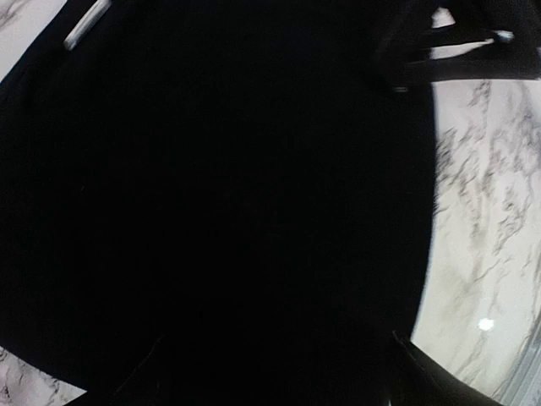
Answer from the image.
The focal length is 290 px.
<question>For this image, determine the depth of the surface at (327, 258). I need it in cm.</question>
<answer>13.6 cm</answer>
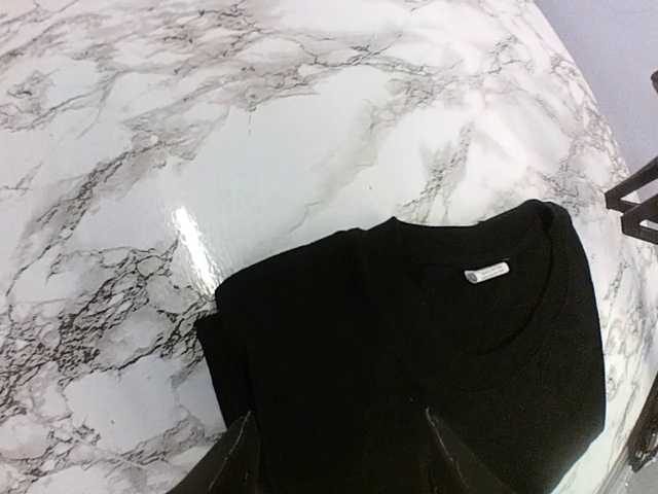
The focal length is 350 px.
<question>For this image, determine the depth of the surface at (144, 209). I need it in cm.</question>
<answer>15.3 cm</answer>
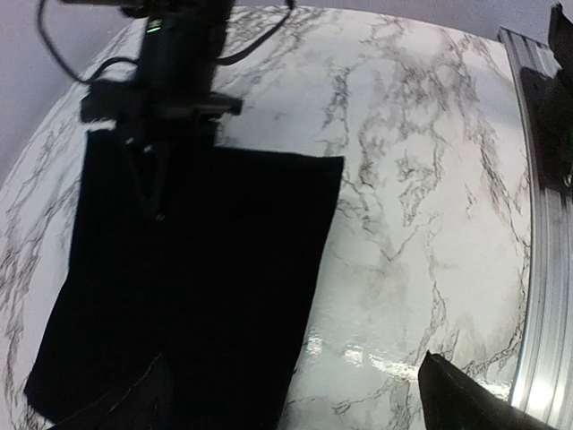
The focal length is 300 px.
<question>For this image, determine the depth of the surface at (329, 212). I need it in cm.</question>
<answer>24.3 cm</answer>
